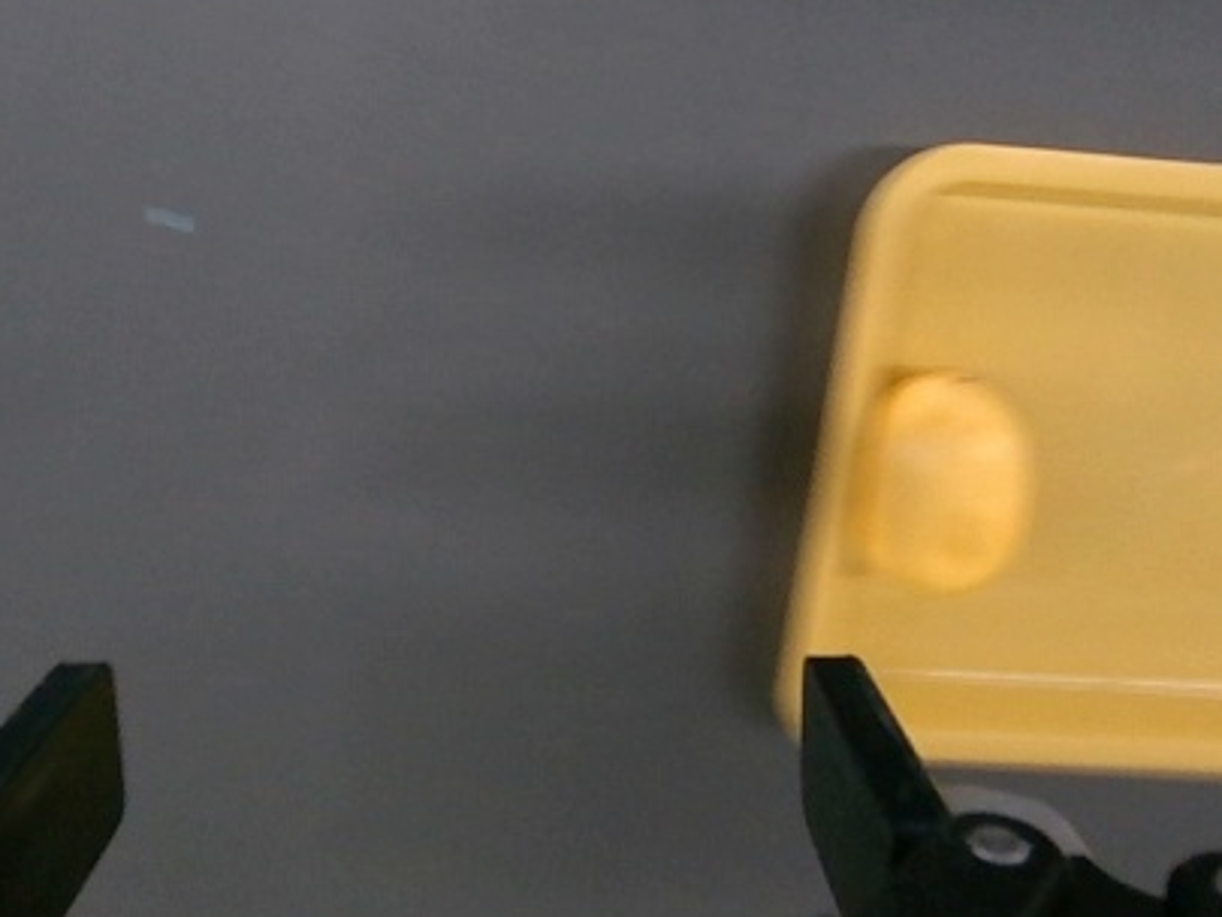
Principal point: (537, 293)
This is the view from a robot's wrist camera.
Prompt: in camera coordinates (x right, y forward, z up), what is the position of the potato? use meters.
Response: (0.157, 0.444, -0.073)

